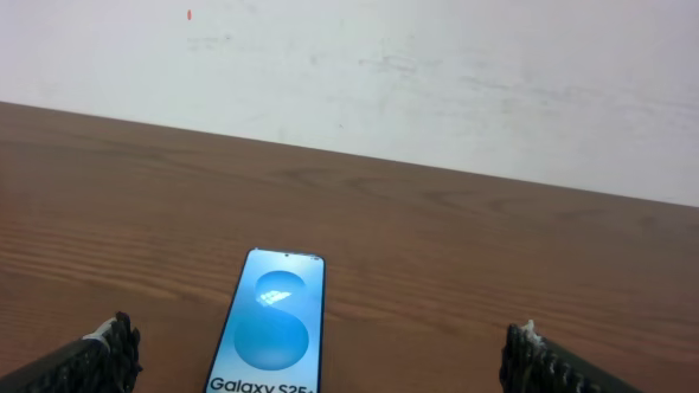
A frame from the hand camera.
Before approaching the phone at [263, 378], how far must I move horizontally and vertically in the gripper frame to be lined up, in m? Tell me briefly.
The gripper should go 0.039 m left and 0.140 m down.
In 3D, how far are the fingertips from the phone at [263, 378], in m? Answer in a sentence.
Measured from the fingertips, the phone at [263, 378] is 0.184 m away.
